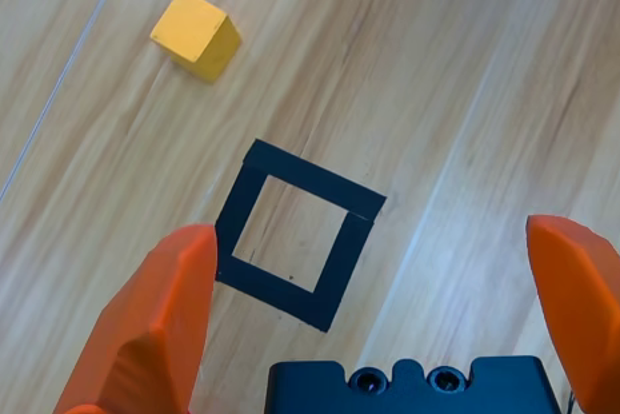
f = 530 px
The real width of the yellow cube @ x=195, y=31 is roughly 5.3 centimeters.
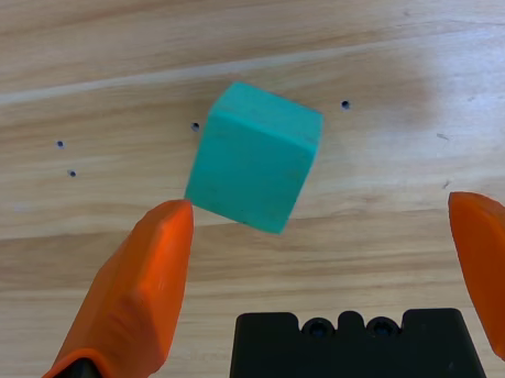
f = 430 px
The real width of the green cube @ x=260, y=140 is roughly 3.9 centimeters.
